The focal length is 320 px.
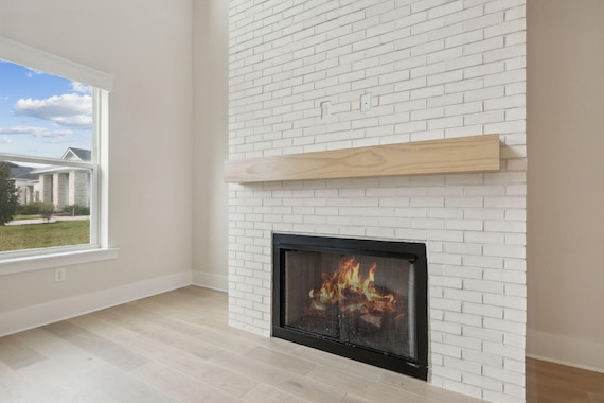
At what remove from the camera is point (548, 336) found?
207 centimetres

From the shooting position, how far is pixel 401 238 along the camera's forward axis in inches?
77.1

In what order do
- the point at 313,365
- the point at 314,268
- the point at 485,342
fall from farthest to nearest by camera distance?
the point at 314,268 → the point at 313,365 → the point at 485,342

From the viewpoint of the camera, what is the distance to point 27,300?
2.72 metres

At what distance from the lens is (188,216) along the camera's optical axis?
13.5 feet

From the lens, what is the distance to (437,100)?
1.85 meters

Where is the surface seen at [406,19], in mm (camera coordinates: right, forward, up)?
(651, 1962, 1124)

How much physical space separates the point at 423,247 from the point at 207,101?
324 centimetres

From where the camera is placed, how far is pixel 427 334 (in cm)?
185

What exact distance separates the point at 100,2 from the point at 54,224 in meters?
2.19

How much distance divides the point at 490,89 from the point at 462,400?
5.59ft

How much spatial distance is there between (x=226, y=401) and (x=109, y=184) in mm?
2549

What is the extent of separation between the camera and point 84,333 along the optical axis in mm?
2601

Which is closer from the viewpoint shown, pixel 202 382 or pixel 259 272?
pixel 202 382

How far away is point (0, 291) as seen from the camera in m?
2.57

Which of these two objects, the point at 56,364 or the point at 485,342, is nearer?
the point at 485,342

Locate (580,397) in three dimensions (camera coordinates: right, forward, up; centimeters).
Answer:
(154, 165, -108)

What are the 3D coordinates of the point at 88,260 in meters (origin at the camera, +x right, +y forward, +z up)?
(-2.04, 3.10, -0.57)

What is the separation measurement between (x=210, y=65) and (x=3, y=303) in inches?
123

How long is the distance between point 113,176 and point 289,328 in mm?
2394

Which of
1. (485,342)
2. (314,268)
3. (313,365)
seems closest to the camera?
(485,342)

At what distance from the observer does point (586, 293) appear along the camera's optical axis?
1958 millimetres
